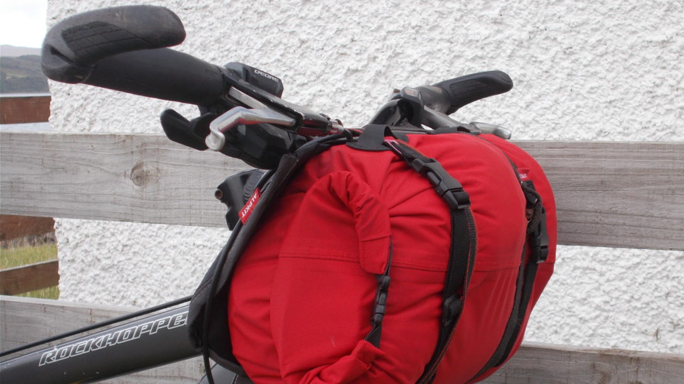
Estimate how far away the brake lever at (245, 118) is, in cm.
84.5
